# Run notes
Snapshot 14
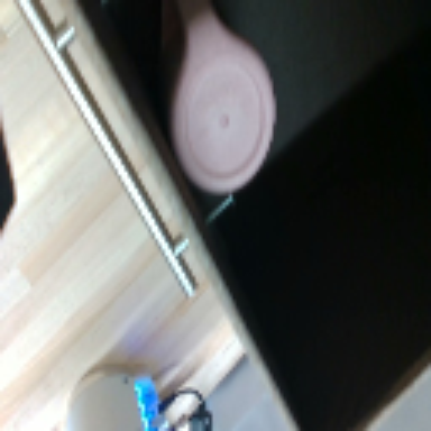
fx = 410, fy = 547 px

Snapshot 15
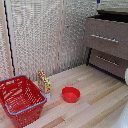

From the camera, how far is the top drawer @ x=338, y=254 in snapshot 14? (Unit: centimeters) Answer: About 36.2 centimeters.
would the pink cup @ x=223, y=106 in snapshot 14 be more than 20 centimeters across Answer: Nope.
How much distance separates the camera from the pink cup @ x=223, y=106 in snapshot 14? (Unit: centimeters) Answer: About 27.3 centimeters.
